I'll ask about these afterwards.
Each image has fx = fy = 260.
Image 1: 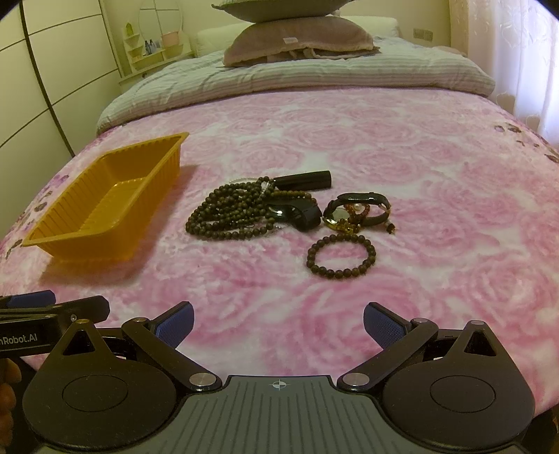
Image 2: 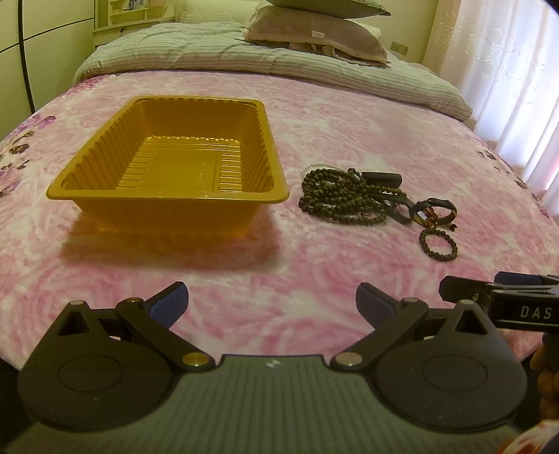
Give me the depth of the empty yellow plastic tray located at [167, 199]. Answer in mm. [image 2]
182
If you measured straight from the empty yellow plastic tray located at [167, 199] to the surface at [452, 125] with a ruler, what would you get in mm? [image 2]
993
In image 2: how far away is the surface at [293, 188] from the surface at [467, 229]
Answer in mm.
289
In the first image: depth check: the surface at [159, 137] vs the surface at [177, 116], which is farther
surface at [177, 116]
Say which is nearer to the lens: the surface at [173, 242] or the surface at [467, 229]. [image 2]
surface at [173, 242]
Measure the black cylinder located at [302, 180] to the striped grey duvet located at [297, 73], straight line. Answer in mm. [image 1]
521
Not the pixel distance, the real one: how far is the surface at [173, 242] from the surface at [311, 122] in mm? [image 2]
399
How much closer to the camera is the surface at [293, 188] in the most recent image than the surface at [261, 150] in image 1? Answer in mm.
115
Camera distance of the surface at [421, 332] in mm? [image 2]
77
